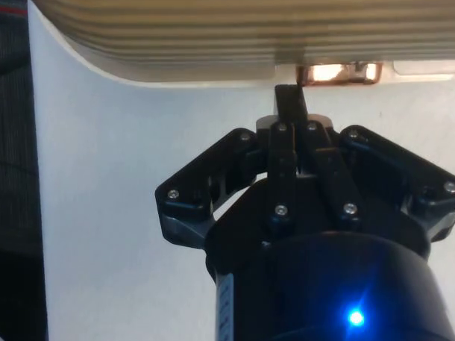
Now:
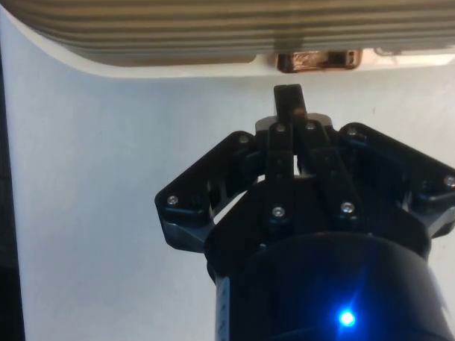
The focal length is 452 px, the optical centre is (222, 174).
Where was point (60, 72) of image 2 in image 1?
[89, 74]
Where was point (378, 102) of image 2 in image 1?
[395, 114]
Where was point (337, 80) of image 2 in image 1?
[356, 92]
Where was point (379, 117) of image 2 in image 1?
[395, 128]
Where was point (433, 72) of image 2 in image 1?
[450, 87]
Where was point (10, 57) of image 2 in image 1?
[41, 58]
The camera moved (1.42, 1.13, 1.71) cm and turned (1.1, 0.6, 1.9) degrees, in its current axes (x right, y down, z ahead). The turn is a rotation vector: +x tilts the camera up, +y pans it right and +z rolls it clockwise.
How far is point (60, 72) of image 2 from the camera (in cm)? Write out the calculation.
Same point in image 1: (89, 74)
Lens distortion: small
With the camera's turn undone = (89, 74) rotated by (-1.1, -0.6, -1.9) degrees = (81, 87)
Shift in x = 81 − 60 = 21 px
Pixels from centre = 81 − 222 = -141 px
Depth = (focal length × move right − pixels from centre × move ahead) ÷ shift = (452 × 1.42 − (-141) × 1.71) ÷ 21 = (641.84 − (-241.11)) ÷ 21 = 882.95 ÷ 21 = 42.0 cm
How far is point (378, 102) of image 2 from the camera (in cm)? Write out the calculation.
Same point in image 1: (395, 114)
Lens distortion: small
With the camera's turn undone = (395, 114) rotated by (-1.1, -0.6, -1.9) degrees = (387, 117)
Shift in y = 117 − 102 = 15 px
Pixels from centre = 117 − 174 = -57 px
Depth = (focal length × move down − pixels from centre × move ahead) ÷ shift = (452 × 1.13 − (-57) × 1.71) ÷ 15 = (510.76 − (-97.47)) ÷ 15 = 608.23 ÷ 15 = 40.5 cm
